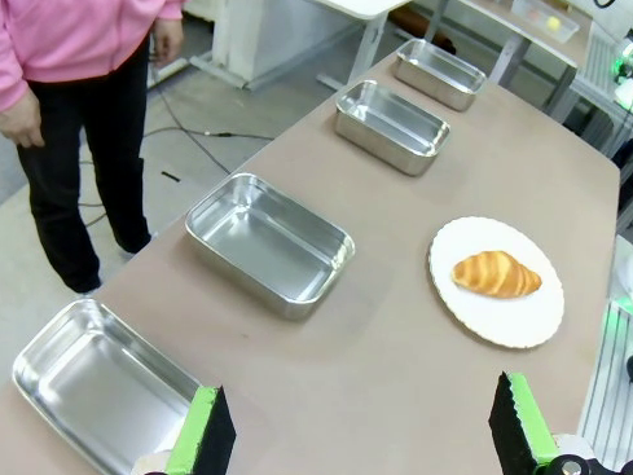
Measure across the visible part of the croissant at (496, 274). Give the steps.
Actual span ≈ 6.4 cm
Edges: (496, 251), (496, 297)
Span in the image = 297 − 251 = 46 px
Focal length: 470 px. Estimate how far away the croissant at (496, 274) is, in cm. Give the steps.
Distance from the camera = focal length × actual span ÷ span in the image = 470 × 6.4 ÷ 46 = 65.4 cm
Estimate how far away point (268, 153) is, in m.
0.699
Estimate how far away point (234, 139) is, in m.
2.000
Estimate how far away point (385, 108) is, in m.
0.807
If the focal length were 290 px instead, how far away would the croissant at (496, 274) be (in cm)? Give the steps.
Distance from the camera = focal length × actual span ÷ span in the image = 290 × 6.4 ÷ 46 = 40.3 cm
